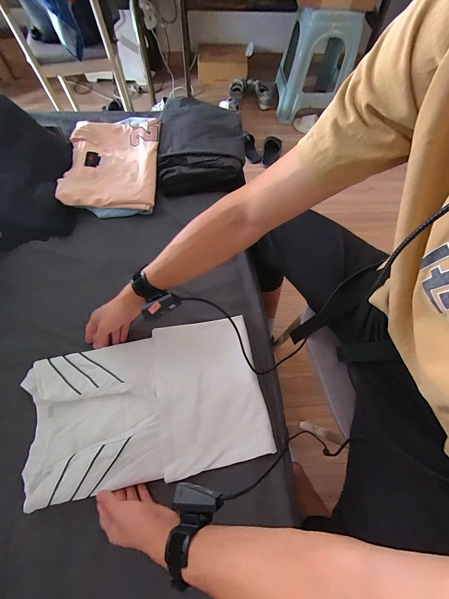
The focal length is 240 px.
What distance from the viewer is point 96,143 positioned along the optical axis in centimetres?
75.0

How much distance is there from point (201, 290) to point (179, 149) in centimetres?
43.0

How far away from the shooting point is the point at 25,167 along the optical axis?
660 mm

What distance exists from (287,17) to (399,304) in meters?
2.027

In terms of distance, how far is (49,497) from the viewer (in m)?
0.411

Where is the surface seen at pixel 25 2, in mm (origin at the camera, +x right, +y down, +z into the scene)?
(-778, -1163, 944)

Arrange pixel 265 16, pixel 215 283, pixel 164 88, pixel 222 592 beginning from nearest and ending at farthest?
pixel 222 592, pixel 215 283, pixel 265 16, pixel 164 88

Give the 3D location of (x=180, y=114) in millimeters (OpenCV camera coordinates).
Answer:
(-139, -583, 762)

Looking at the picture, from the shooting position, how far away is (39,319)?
22.10 inches

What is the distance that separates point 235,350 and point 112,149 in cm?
71.7

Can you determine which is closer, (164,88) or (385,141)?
(385,141)

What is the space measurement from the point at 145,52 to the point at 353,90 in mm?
1760

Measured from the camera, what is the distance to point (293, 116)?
148.4 cm

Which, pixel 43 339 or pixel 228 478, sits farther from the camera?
pixel 43 339

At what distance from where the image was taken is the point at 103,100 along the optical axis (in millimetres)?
1673

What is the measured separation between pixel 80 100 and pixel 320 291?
209.9 centimetres

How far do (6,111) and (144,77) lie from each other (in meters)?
1.462

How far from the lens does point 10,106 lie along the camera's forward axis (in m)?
0.666

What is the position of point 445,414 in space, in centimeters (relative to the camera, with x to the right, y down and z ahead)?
(24.8, 13.0, 27.1)

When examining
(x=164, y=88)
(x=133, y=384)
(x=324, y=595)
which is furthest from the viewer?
(x=164, y=88)

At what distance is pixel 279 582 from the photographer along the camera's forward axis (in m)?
0.233

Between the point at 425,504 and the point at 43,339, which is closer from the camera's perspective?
the point at 425,504

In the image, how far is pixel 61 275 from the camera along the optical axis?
60.0 cm
